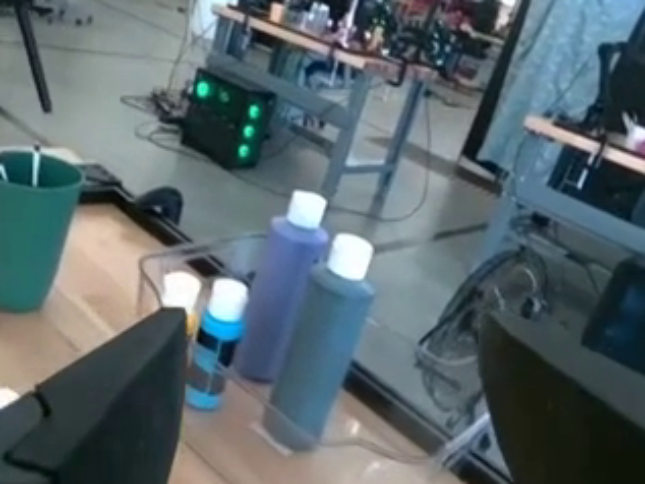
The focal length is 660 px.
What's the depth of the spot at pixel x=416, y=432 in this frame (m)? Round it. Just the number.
0.6

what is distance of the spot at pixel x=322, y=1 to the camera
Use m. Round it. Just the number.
3.7

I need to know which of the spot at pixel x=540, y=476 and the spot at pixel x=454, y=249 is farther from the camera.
spot at pixel x=454, y=249

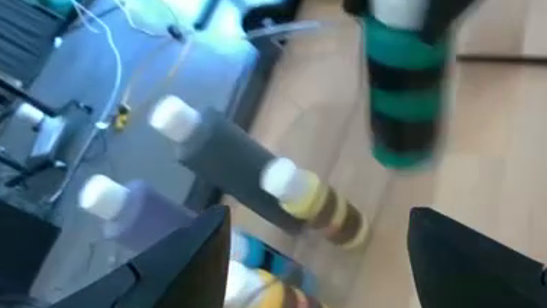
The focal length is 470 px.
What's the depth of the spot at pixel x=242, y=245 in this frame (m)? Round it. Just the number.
0.3

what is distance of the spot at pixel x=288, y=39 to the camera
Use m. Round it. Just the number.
0.6

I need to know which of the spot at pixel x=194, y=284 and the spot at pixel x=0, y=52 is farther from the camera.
spot at pixel x=0, y=52

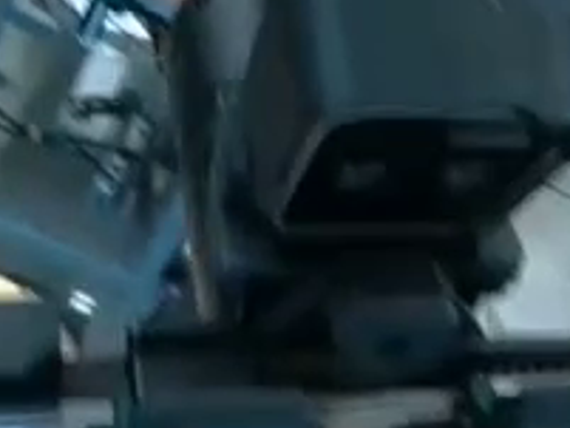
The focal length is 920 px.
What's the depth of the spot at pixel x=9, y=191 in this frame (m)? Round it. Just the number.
2.1

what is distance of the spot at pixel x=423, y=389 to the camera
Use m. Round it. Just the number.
0.2

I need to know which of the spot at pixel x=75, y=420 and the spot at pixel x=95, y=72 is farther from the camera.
spot at pixel x=95, y=72

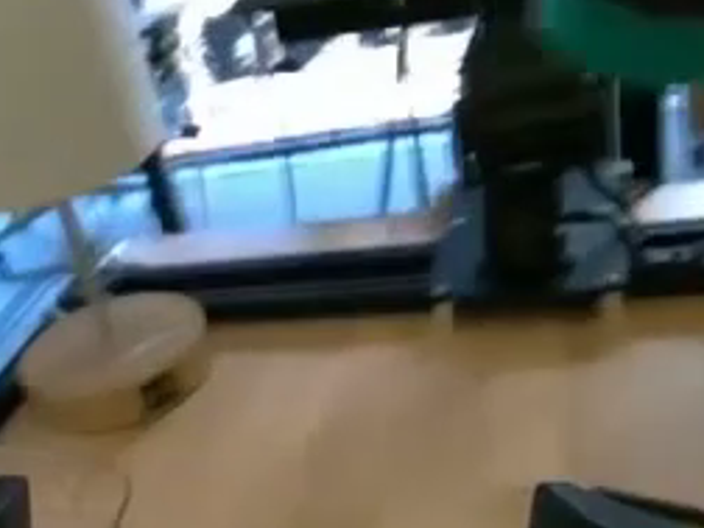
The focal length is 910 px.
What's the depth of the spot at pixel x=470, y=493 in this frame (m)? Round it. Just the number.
0.5

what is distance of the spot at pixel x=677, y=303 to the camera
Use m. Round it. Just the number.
0.6

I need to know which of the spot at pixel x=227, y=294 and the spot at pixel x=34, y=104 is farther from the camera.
spot at pixel x=227, y=294

